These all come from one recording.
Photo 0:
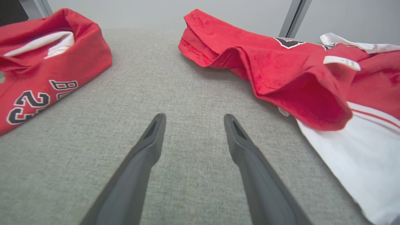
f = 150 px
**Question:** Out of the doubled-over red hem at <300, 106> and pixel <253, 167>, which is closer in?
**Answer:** pixel <253, 167>

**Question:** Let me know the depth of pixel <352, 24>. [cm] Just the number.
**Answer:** 54.3

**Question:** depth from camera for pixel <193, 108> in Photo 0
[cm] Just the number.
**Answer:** 16.2

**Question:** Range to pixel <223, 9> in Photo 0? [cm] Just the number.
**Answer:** 57.0

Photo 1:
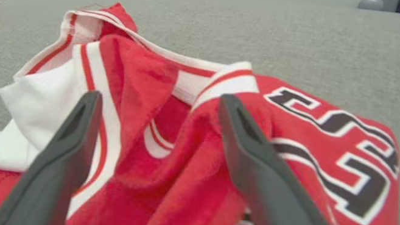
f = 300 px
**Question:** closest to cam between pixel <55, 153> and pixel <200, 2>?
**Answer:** pixel <55, 153>

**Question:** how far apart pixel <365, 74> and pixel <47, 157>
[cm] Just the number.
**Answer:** 22.1

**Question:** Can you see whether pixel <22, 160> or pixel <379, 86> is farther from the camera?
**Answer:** pixel <379, 86>

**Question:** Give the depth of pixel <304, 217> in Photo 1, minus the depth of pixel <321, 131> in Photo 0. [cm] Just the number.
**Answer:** -7.1

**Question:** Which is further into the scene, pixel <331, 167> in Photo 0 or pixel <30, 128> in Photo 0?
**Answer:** pixel <30, 128> in Photo 0

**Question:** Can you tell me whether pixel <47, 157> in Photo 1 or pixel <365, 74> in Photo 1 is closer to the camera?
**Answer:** pixel <47, 157> in Photo 1

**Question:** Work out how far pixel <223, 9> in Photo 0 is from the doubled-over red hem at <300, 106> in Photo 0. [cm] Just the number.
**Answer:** 56.8

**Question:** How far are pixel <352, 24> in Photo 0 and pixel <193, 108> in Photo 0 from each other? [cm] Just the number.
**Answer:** 76.9

